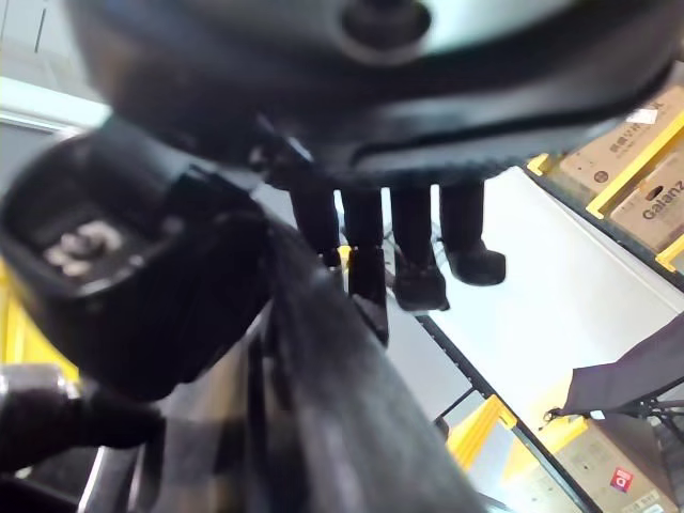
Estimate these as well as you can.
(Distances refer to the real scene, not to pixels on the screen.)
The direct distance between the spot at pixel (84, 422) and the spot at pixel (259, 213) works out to 5.3 centimeters.
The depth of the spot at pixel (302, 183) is 7.0 centimeters.
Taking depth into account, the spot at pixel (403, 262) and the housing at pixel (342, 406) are 6.8 centimeters apart.
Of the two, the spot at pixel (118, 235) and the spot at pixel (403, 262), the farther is the spot at pixel (403, 262).
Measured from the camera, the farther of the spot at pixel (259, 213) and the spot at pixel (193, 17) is the spot at pixel (259, 213).
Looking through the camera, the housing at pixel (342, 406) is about 5.3 centimeters away.
